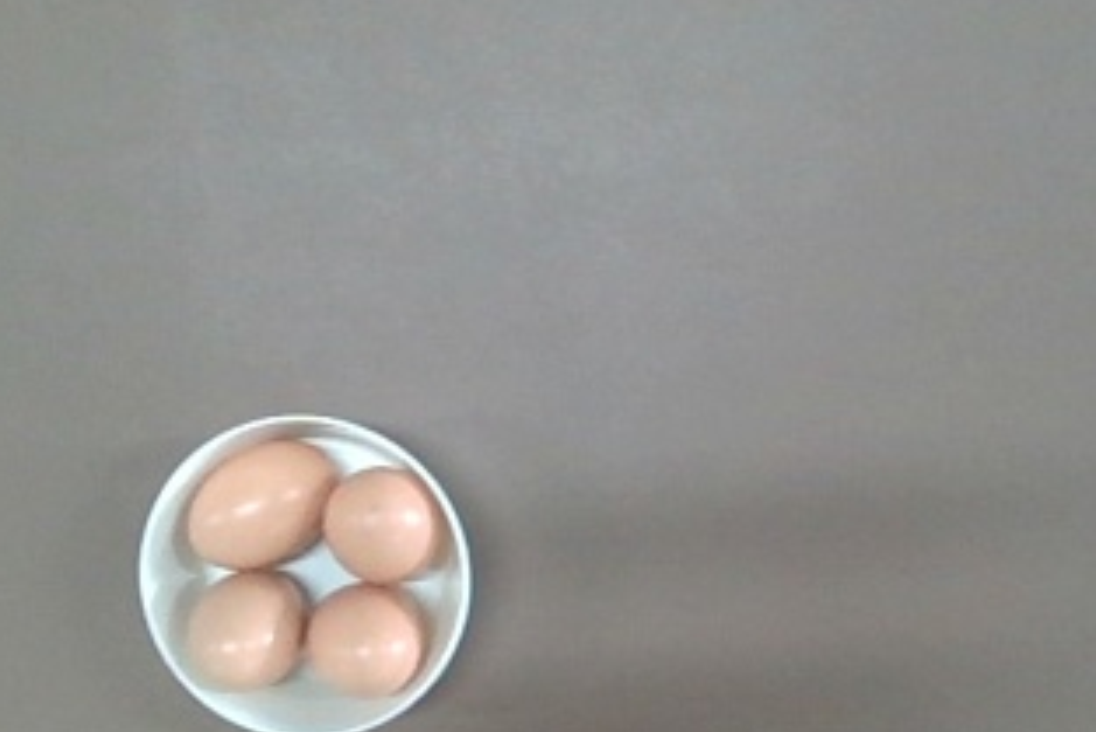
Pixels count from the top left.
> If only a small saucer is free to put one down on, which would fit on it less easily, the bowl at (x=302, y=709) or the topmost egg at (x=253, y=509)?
The bowl
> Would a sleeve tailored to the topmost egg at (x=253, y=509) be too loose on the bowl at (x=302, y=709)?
No
